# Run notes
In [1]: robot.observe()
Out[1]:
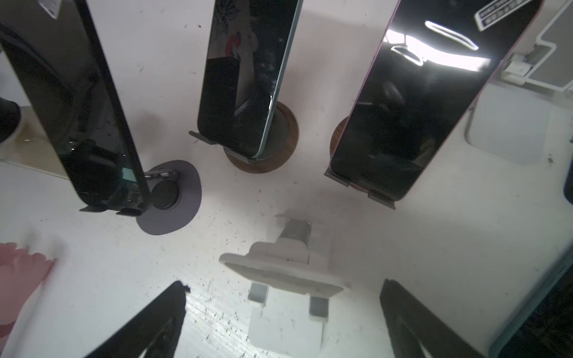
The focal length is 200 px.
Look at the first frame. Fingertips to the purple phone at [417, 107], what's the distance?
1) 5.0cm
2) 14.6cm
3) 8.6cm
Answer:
2)
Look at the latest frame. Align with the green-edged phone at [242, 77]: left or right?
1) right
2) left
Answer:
2)
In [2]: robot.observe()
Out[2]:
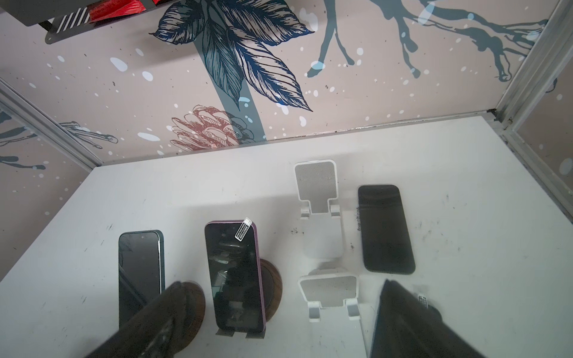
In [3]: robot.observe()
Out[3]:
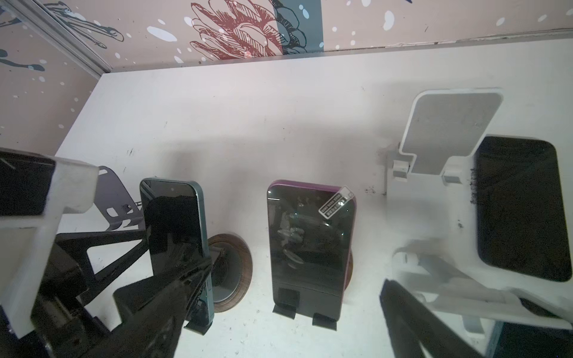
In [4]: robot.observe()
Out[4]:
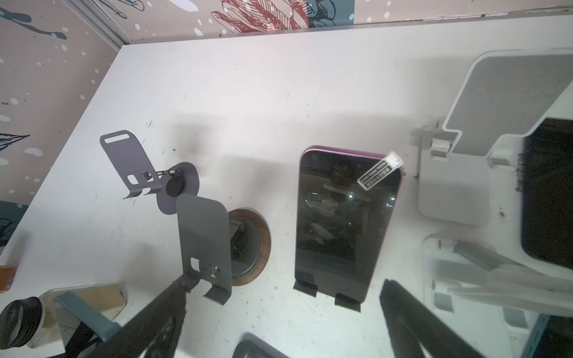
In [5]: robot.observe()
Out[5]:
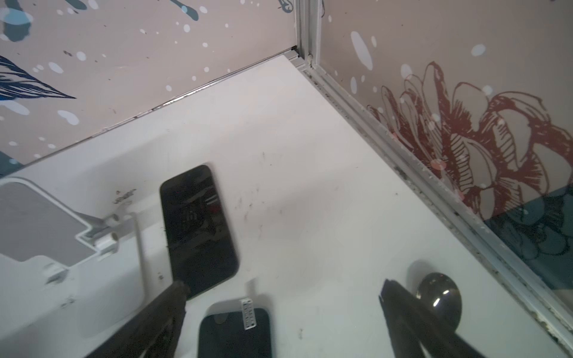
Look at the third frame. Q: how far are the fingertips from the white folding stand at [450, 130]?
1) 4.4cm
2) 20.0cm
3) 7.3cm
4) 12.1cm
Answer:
2)
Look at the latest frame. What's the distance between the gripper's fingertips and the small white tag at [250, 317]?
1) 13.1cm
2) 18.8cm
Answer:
1)
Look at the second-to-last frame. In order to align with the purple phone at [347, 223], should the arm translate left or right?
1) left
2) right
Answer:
2)
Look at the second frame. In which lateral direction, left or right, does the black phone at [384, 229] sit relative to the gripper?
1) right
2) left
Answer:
1)
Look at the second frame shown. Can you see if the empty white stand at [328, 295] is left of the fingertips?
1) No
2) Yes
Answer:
1)
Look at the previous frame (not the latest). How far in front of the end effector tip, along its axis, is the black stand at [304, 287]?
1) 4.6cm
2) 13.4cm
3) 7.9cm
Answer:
3)
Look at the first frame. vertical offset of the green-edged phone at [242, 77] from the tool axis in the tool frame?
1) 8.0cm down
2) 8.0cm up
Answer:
2)
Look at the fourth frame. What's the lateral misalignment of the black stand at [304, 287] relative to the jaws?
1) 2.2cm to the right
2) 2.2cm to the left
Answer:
1)
